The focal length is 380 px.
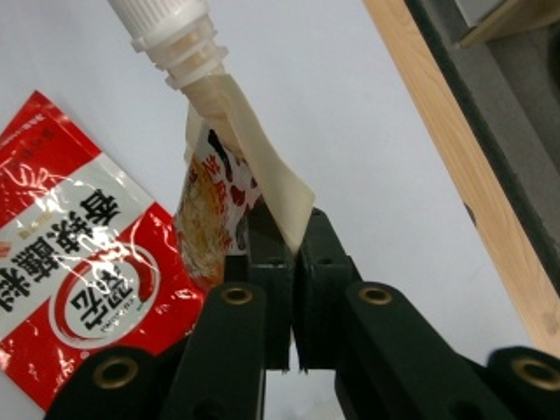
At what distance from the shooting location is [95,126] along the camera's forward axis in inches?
12.14

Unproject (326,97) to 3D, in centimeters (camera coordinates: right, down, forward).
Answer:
(4.7, -11.8, 40.0)

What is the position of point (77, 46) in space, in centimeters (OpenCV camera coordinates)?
(-17.9, -14.5, 32.2)

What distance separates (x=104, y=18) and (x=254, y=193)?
0.332m

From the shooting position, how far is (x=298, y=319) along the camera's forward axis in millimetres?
85

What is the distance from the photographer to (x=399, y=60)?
0.477 metres

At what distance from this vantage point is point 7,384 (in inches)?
9.48

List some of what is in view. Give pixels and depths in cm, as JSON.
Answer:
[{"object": "pouch", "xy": [224, 188], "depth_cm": 12.1}]

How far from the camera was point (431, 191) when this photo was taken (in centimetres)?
41.5

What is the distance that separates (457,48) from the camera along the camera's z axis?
56.86 inches

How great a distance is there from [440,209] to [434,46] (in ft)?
4.008

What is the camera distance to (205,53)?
0.281 feet

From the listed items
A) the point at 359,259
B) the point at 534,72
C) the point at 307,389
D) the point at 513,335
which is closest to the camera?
the point at 307,389

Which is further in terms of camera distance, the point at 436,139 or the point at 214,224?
the point at 436,139

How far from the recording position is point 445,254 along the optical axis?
0.398 meters

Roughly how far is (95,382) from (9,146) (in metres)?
0.282

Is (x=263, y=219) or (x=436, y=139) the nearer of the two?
(x=263, y=219)

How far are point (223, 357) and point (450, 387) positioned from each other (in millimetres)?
31
